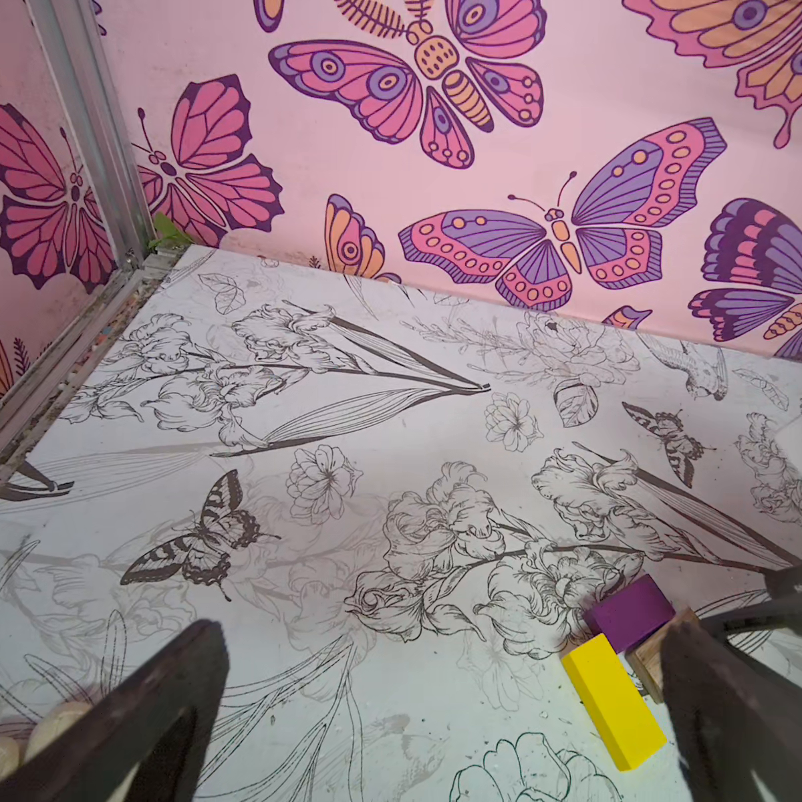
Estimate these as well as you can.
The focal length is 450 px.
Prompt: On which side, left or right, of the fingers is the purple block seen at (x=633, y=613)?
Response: Right.

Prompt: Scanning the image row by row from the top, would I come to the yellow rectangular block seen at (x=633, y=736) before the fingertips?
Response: No.

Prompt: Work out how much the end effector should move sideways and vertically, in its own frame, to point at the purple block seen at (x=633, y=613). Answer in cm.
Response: Right: 13.0 centimetres and down: 17.8 centimetres.

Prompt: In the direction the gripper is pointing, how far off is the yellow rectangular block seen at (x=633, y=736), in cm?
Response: 8.6 centimetres.

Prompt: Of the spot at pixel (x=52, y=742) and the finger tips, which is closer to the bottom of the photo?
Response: The spot at pixel (x=52, y=742).

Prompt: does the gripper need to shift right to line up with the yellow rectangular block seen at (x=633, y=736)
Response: Yes.

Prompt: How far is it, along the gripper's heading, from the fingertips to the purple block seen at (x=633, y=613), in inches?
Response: 5.9 inches.

